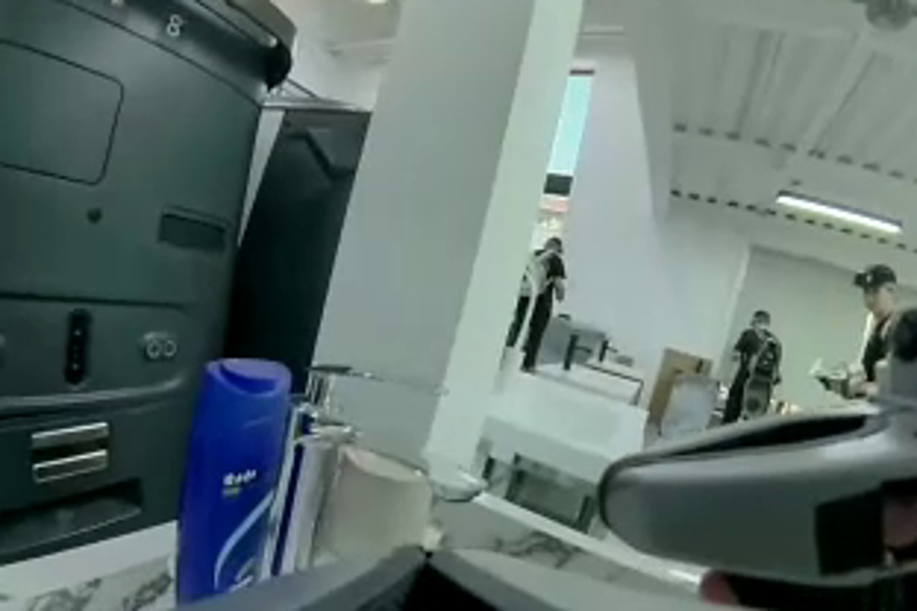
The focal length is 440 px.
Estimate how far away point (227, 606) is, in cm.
7.5
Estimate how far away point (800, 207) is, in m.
3.253
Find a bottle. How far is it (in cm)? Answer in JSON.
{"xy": [236, 474], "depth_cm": 19.1}
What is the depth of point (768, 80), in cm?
220.8
